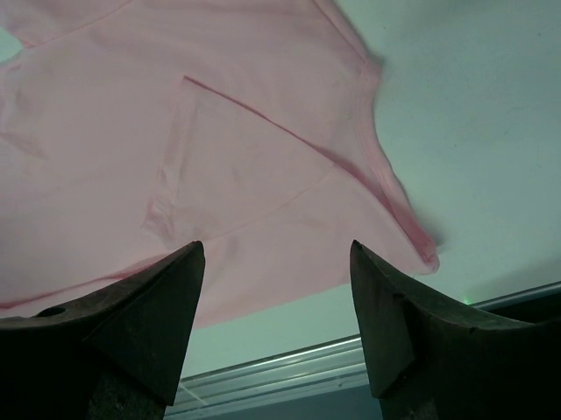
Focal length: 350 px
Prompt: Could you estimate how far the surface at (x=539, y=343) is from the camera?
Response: 4.1 cm

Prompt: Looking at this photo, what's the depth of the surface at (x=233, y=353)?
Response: 44.9 cm

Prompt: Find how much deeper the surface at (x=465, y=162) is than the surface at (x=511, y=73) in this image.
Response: 3.9 cm

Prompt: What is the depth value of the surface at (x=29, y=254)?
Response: 38.7 cm

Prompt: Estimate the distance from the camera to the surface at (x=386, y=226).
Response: 31.1 cm

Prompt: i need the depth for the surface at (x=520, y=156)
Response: 26.2 cm

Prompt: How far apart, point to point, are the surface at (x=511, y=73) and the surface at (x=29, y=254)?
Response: 49.3 cm

